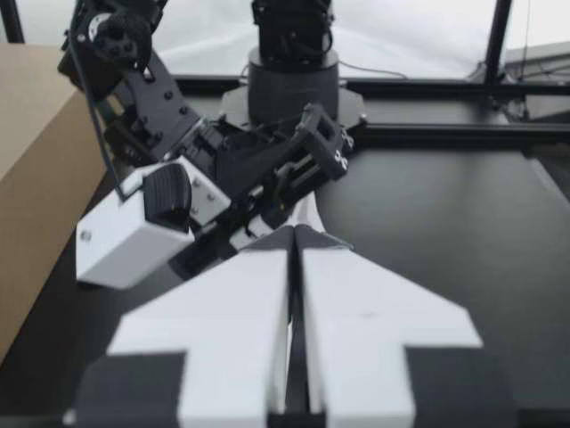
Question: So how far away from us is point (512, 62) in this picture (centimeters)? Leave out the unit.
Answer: 105.2

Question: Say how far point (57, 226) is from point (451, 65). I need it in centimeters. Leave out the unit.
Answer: 72.3

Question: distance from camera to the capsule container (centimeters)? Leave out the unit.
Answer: not in view

